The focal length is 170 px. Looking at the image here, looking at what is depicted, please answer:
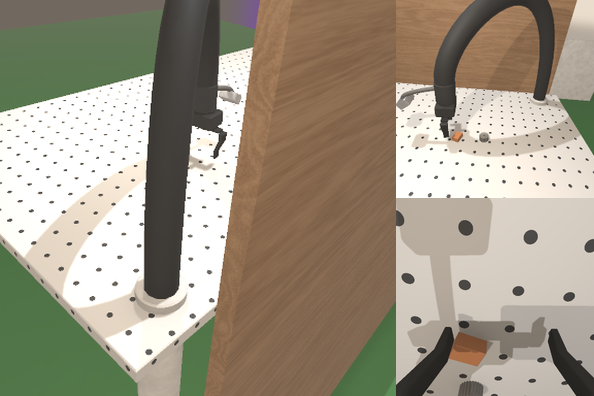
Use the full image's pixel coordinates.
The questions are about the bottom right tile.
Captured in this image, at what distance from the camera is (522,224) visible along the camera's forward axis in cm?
12.0

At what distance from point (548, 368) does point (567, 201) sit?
0.624ft

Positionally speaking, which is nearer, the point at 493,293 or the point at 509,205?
the point at 509,205

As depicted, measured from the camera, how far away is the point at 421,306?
0.17 metres

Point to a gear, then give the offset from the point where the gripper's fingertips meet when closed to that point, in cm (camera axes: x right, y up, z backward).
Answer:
(470,388), offset (-3.7, -8.9, -7.5)

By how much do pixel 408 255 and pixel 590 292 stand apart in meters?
0.16

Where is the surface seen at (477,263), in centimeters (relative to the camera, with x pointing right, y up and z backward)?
(-1.4, 2.7, -13.8)

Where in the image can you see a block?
(468, 349)

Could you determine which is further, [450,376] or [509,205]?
[450,376]

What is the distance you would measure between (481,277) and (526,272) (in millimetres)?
38

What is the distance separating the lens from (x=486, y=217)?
11.8cm

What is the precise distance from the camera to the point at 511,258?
0.442ft

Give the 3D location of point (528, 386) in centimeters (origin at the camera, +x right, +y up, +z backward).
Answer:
(4.9, -12.9, -24.3)

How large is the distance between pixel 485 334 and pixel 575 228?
0.429 ft

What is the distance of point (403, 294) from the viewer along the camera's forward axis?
157mm

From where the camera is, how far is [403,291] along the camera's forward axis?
155 mm

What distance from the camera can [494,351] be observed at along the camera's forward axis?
0.657 feet

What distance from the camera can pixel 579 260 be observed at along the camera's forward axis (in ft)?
0.44
